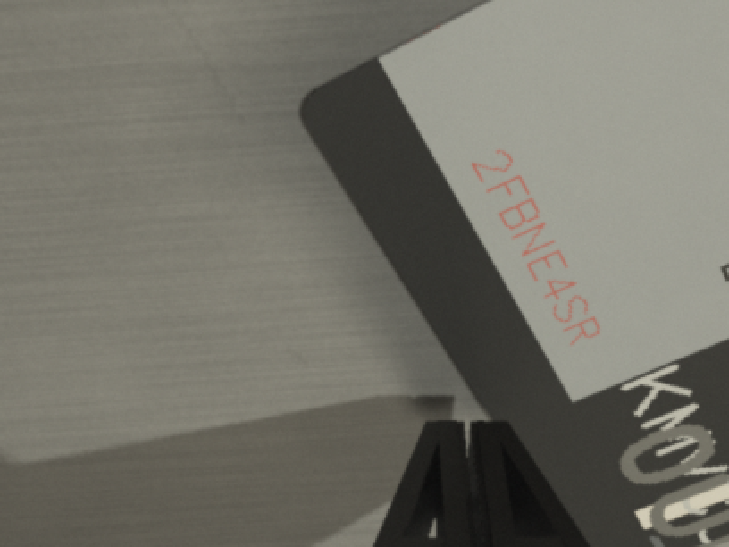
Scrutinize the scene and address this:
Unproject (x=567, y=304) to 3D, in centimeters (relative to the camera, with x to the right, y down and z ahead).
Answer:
(2.4, 0.4, 11.6)

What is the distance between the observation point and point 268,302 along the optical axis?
0.384 feet

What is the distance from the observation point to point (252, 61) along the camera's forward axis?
3.97 inches

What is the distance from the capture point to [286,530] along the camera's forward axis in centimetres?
13.7

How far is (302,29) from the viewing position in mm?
99

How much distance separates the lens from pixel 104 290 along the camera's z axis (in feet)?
0.38

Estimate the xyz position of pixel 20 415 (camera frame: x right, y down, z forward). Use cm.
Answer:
(-4.4, 1.8, 12.7)

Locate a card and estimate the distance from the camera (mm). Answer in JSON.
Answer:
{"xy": [660, 227], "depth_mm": 110}

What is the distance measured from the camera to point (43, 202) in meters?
0.11

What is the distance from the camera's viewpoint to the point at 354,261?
0.11m

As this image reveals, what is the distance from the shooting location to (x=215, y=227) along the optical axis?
112mm
